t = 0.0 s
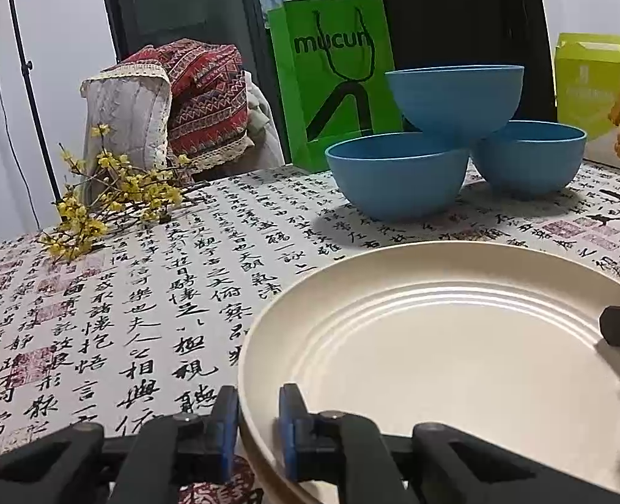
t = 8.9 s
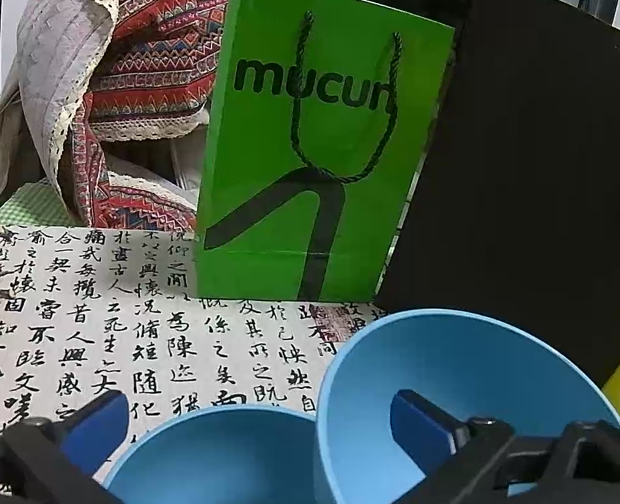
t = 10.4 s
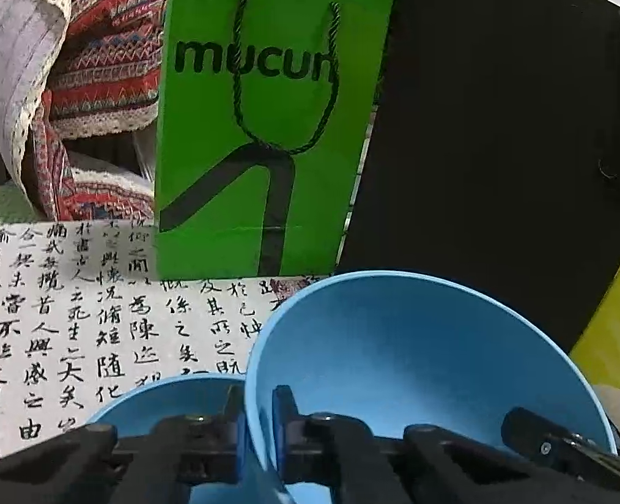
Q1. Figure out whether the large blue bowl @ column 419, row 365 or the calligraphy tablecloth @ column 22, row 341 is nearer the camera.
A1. The large blue bowl.

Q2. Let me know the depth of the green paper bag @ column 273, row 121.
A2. 35.8 cm.

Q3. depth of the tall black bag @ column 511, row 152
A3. 35.6 cm.

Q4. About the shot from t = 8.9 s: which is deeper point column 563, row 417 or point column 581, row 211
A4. Point column 581, row 211.

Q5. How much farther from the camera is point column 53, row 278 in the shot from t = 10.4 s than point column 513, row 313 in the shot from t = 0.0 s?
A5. 14.3 cm.

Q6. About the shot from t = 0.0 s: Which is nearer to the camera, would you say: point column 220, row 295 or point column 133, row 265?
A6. Point column 220, row 295.

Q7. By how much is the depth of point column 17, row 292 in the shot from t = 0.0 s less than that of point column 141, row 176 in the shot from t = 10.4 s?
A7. 60.4 cm.

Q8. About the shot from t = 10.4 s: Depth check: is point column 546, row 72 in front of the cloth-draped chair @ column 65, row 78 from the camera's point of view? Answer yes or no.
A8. Yes.

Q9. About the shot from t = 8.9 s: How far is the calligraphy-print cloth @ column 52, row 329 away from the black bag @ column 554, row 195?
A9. 43.6 cm.

